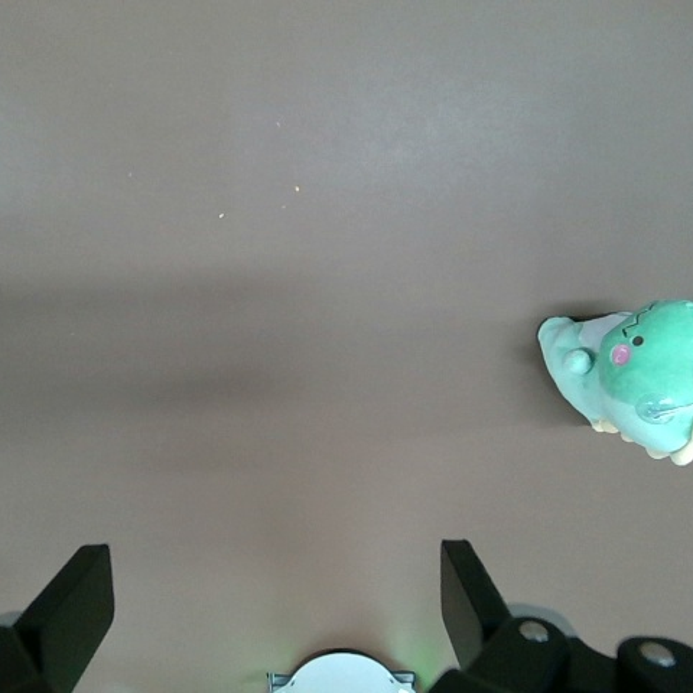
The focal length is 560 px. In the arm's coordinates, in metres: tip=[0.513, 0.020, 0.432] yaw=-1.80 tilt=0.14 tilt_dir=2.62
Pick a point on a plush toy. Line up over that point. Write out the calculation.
Plush toy: pixel (647, 374)
Going straight down, the gripper lands at: (315, 302)
Error right in the picture ≈ 0.265 m
Error up in the picture ≈ -0.033 m
Picture right, in the arm's axes = (cos(yaw), sin(yaw)) = (cos(-1.80), sin(-1.80)) = (-0.227, -0.974)
Picture up, in the arm's axes = (-sin(yaw), cos(yaw)) = (0.974, -0.227)
Move = error right × picture right + error up × picture up = 0.265 × (-0.227, -0.974) + (-0.033) × (0.974, -0.227) = (-0.092, -0.251) m
Goal = tip + move = (0.513, 0.020) + (-0.092, -0.251) = (0.421, -0.231) m
Distance to move = √((-0.092)² + (-0.251)²) = 0.267 m
Lined up already (within 0.02 m)? 0.267 ≥ 0.02, so no
